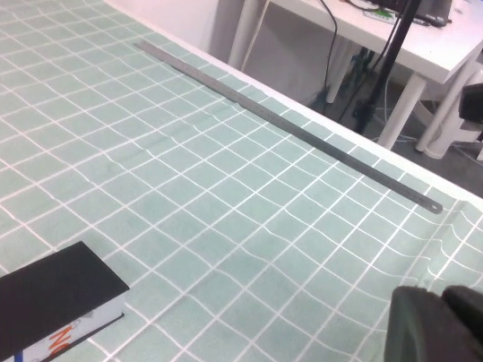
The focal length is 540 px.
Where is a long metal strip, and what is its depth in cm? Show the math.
Location: (285, 124)
Edge pixels: (139, 42), (441, 212)
Size in pixels = sqrt((441 - 139)**2 + (212 - 42)**2) = 347 px
Actual size ~ 48.9 cm
Distance from the camera = focal length * actual size / size in pixels = 540 * 48.9 / 347 = 76.1 cm
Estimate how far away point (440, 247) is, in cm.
59.9
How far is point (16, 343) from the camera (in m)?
0.37
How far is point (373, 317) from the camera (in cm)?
50.3
